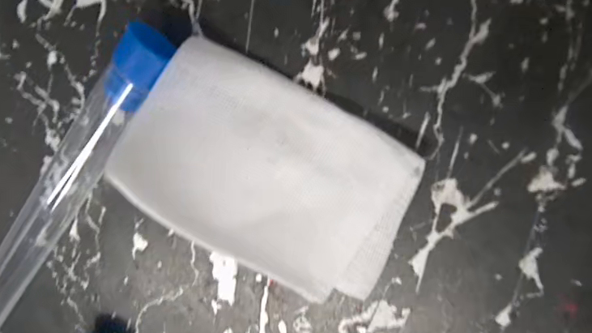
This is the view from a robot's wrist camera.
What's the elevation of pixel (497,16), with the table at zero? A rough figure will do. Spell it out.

zero millimetres

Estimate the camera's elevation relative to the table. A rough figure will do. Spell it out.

one hundred fifty-two millimetres

